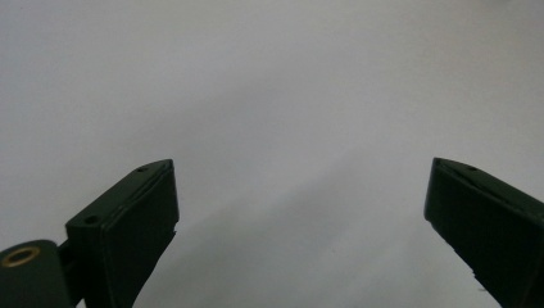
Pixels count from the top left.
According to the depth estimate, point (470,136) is 15.8 centimetres from the camera.
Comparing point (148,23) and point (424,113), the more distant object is point (148,23).
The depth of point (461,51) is 19.6 centimetres.
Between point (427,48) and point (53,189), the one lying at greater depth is point (427,48).
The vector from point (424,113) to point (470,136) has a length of 2.8 centimetres.
